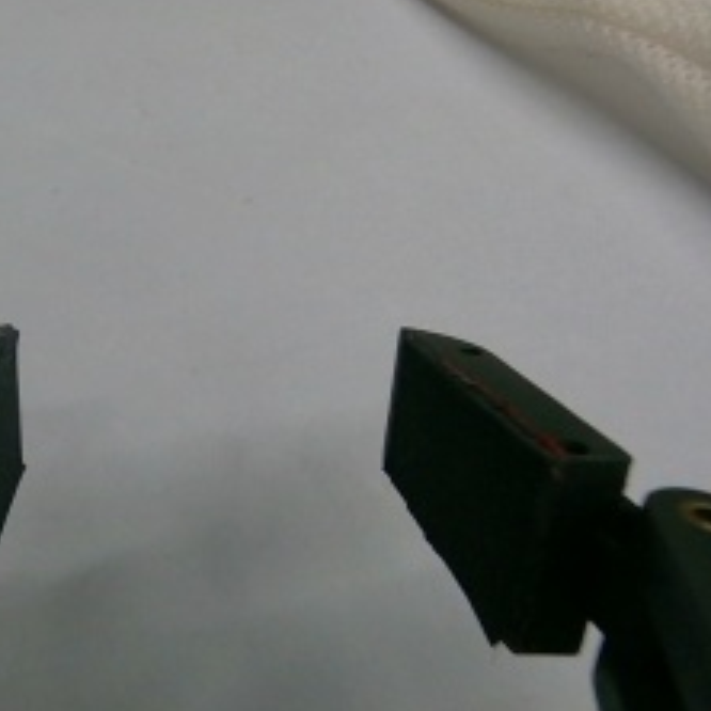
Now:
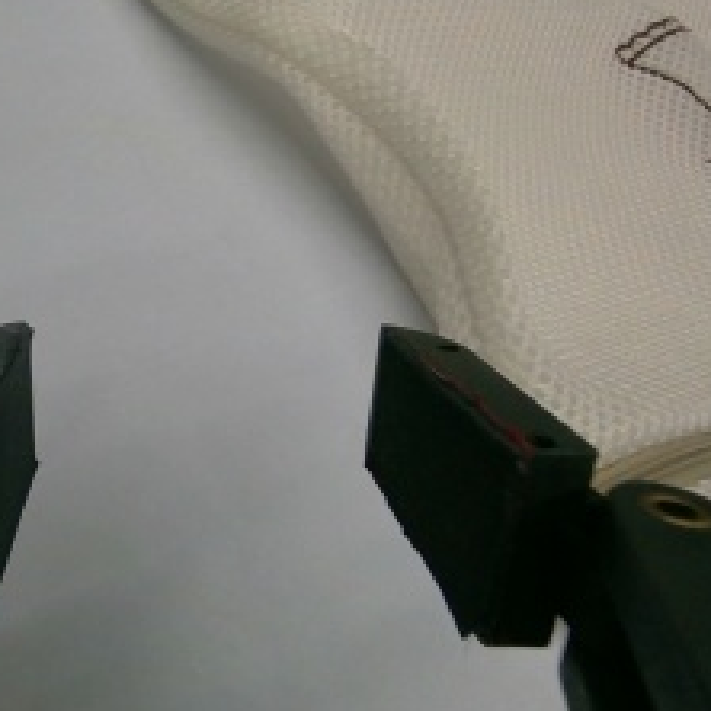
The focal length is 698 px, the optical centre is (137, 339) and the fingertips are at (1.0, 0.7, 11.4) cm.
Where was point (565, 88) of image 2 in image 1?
out of view
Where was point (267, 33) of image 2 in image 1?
[601, 6]
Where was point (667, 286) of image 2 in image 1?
out of view
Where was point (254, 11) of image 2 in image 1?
out of view
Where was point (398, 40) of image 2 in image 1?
out of view
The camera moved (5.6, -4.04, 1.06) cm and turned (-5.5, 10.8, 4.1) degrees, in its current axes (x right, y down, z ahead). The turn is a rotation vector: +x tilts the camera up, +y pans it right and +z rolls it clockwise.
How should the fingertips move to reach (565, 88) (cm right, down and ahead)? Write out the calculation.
Same point in image 1: out of view, so can't triangulate
Estimated depth ~ 24.9 cm
Right of the camera ~ 15.4 cm
Down from the camera ~ -9.1 cm
From the fingertips = (right, down, depth) - fingertips = (15.4, -9.1, 24.9) - (1.0, 0.7, 11.4) = (14.4, -9.8, 13.5) cm
If I closed now, would that point be between the fingertips? no
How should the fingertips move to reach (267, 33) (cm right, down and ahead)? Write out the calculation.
Same point in image 1: (601, 6)
Lens distortion: small
Without the rotation = (601, 6) rotated by (5.5, -10.8, -4.1) degrees = (423, -70)
Parallax in x = 423 - 267 = 156 px
Pixels from centre = 423 - 137 = 286 px
Depth = (focal length * move right - pixels from centre * move ahead) / parallax = (698 * 5.6 - 286 * 1.06) / 156 = (3908.8 - 303.16) / 156 = 3605.64 / 156 = 23.1 cm
Right of the camera = (x - centre x) * depth / focal length = (267 - 137) * 23.1 / 698 = 4.3 cm
Down from the camera = (y - centre y) * depth / focal length = (33 - 339) * 23.1 / 698 = -10.1 cm
From the fingertips = (right, down, depth) - fingertips = (4.3, -10.1, 23.1) - (1.0, 0.7, 11.4) = (3.3, -10.8, 11.7) cm
If I closed now, would that point be between the fingertips? no
